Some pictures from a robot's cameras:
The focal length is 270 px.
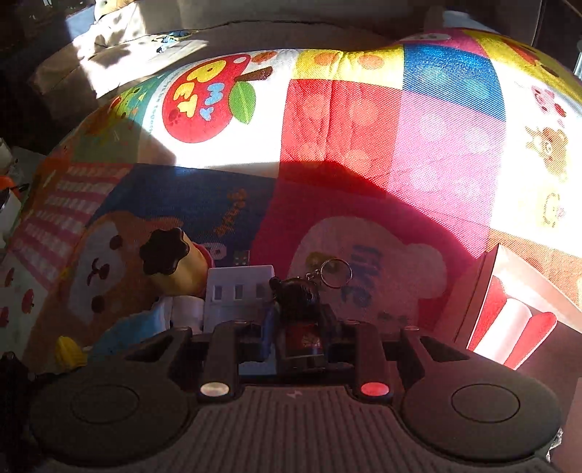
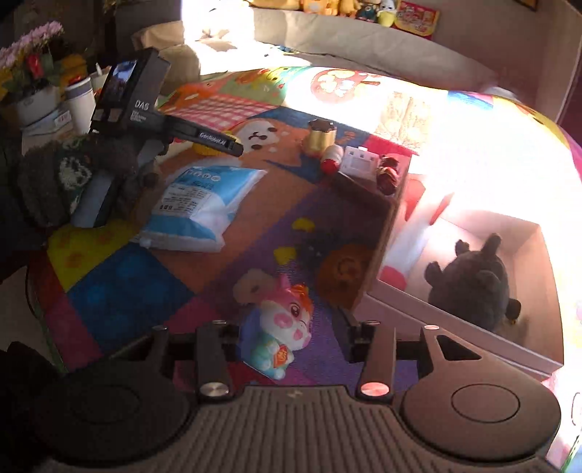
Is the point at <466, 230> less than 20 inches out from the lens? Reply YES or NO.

YES

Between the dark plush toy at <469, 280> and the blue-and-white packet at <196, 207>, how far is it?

9.3 inches

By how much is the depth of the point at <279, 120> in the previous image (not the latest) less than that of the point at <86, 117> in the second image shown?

7.3 inches

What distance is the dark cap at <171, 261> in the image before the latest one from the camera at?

6.6 inches

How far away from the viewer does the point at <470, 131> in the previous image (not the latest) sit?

7.0 inches

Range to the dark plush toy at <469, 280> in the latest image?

7.1 inches

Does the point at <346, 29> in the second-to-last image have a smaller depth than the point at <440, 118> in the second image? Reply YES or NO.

NO

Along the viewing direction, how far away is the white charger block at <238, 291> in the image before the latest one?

7.1 inches

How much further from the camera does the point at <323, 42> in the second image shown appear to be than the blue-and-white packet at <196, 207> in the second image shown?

42.9 inches

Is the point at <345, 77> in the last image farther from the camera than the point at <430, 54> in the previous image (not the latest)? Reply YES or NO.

YES

